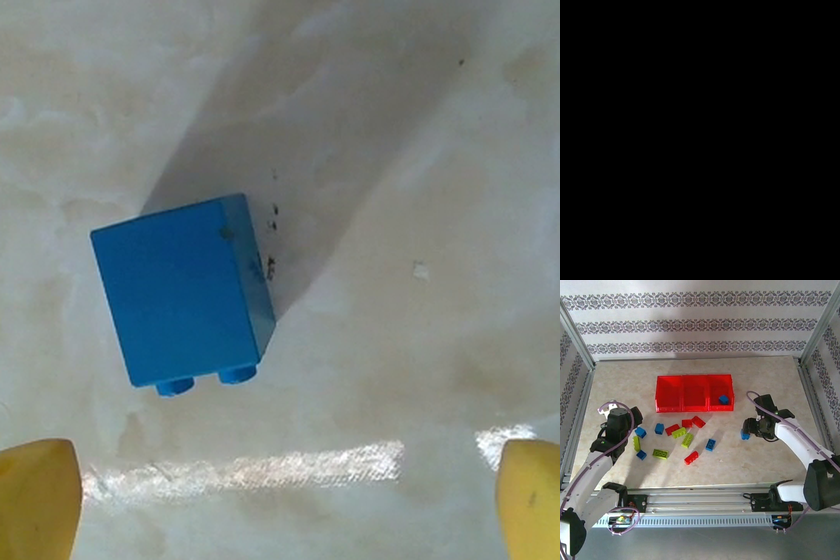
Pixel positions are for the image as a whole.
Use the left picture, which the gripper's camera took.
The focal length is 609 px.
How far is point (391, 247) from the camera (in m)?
0.163
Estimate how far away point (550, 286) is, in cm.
16.1
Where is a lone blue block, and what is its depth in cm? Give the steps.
Pixel: (186, 294)
Endpoints: (166, 211), (206, 374)
Apparent size = √((206 - 166)² + (374 - 211)²) = 168 px
Actual size ≈ 3.9 cm
Distance = focal length × actual size / apparent size = 609 × 3.9 / 168 = 14.1 cm
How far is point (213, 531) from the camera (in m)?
0.180
